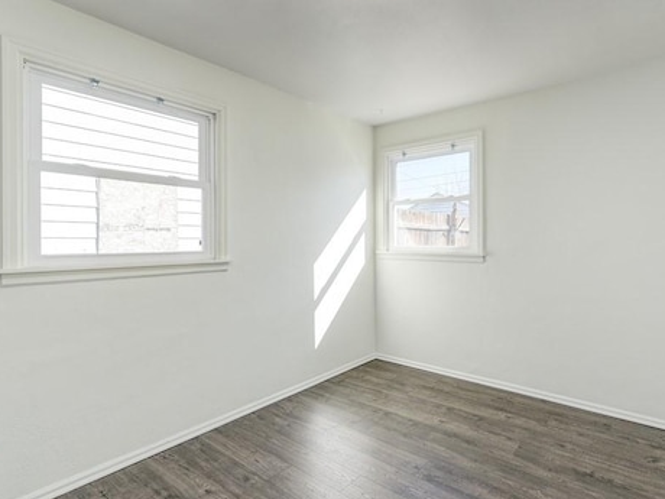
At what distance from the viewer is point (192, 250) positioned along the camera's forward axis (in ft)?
8.90

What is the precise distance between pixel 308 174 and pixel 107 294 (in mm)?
1739

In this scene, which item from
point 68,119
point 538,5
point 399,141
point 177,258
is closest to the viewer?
point 538,5

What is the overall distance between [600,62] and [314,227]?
2.45 metres

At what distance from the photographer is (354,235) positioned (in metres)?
3.82

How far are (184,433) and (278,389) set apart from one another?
0.75 m

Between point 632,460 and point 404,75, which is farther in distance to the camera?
point 404,75

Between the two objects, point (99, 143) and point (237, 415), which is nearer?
point (99, 143)

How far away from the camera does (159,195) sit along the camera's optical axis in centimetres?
253

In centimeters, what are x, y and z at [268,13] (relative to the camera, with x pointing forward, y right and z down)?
(205, -33, -125)

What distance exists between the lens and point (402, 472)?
6.93 feet

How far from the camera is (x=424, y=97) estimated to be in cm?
314

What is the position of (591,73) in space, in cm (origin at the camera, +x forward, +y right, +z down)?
(254, 186, -126)

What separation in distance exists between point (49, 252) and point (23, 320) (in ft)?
1.12

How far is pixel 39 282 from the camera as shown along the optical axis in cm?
206

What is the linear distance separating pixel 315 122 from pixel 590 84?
2.18 m

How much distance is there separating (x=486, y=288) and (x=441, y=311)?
50 centimetres

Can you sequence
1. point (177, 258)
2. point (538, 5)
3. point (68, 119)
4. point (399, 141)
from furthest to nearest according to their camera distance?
point (399, 141) → point (177, 258) → point (68, 119) → point (538, 5)

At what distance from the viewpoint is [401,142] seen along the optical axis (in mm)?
3787

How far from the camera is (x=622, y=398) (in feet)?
8.32

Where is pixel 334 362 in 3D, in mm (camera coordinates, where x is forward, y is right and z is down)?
(3635, 41, 1043)

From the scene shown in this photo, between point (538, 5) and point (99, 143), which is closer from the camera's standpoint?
point (538, 5)

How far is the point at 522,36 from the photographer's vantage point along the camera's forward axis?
6.97 feet
